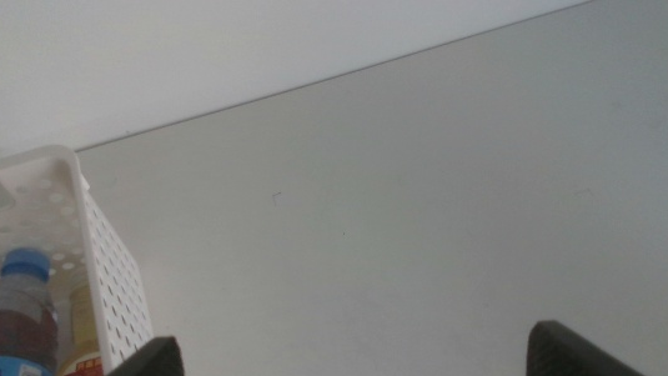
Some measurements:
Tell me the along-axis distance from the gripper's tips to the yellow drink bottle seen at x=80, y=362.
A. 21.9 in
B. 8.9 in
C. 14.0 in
B.
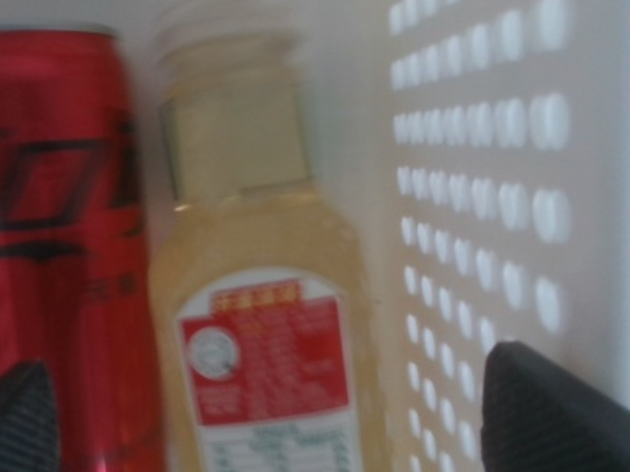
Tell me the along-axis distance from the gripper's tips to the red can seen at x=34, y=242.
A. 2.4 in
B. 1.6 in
A.
